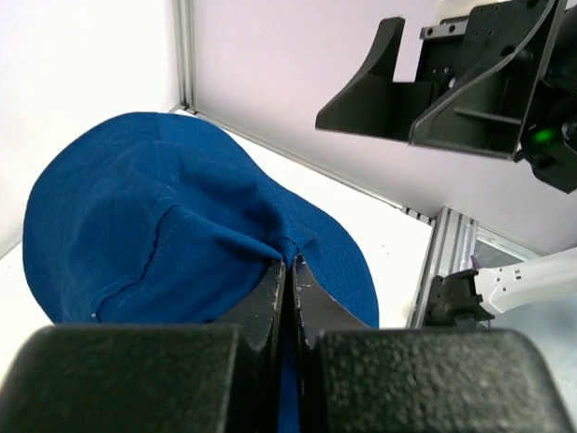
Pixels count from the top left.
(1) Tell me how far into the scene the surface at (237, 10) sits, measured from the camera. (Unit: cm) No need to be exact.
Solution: about 77 centimetres
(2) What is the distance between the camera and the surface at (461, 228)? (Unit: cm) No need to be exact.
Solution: about 86 centimetres
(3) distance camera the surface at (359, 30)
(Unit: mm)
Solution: about 693 millimetres
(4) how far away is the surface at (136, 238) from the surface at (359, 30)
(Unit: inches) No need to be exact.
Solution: about 27 inches
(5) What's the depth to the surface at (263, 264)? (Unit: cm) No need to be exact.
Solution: about 13 centimetres
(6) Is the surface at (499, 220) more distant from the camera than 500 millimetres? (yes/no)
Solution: yes
